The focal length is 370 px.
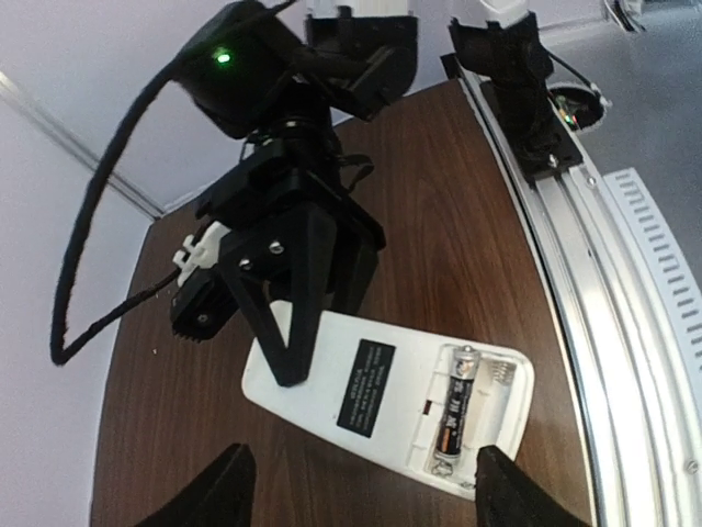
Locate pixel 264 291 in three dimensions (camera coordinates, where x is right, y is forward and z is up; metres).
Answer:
(-0.048, 0.182, -0.008)

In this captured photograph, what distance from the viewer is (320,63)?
0.645 feet

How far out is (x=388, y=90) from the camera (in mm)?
217

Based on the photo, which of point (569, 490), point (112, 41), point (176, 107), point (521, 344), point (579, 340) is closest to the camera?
point (569, 490)

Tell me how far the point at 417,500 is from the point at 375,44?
334mm

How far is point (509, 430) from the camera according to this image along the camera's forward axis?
4.28 inches

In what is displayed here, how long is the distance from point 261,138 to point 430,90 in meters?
0.39

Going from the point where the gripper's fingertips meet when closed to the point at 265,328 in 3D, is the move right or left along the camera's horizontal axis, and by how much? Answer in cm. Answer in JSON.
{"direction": "left", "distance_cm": 4.5}

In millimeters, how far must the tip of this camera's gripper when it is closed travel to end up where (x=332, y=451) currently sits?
248

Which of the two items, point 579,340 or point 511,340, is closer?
point 579,340

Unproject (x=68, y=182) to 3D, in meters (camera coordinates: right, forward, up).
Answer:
(-0.618, 0.598, 0.194)

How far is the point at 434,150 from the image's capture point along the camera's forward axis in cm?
43.9

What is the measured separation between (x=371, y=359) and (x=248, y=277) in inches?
3.10

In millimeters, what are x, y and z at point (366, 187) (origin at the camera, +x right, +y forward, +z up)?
(8, 462, 111)

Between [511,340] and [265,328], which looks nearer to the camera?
[265,328]

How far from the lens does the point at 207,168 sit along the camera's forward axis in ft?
2.35

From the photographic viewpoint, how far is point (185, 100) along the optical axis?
571mm

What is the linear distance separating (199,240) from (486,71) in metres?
0.31

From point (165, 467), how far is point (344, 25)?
1.703 feet

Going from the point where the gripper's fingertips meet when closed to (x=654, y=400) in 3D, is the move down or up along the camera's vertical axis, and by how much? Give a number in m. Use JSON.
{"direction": "down", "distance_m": 0.042}

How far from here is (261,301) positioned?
177 millimetres

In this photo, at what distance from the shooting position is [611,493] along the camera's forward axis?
0.19 metres

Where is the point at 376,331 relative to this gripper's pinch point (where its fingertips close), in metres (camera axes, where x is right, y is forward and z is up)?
(0.005, 0.051, 0.031)

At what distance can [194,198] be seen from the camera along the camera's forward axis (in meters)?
0.70

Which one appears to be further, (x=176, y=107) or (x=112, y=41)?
(x=176, y=107)

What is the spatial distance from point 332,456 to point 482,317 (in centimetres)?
18.5

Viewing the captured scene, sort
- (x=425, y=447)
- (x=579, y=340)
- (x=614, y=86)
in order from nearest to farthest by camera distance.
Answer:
1. (x=425, y=447)
2. (x=579, y=340)
3. (x=614, y=86)
